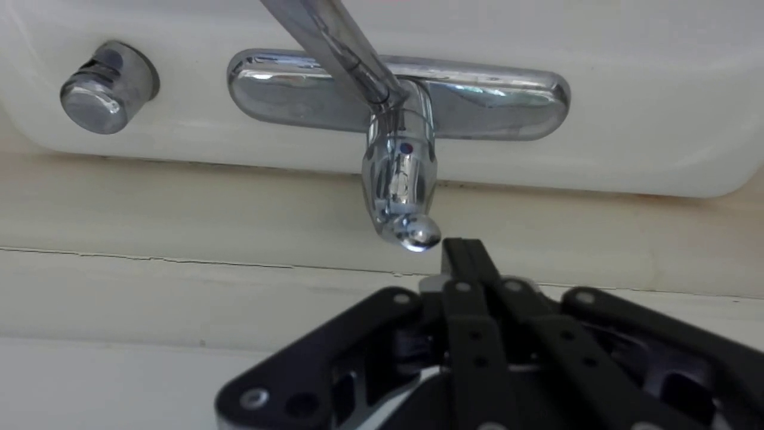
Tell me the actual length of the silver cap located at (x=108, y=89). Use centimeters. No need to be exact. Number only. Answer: 7
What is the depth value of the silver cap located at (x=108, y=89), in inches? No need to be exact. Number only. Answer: 11
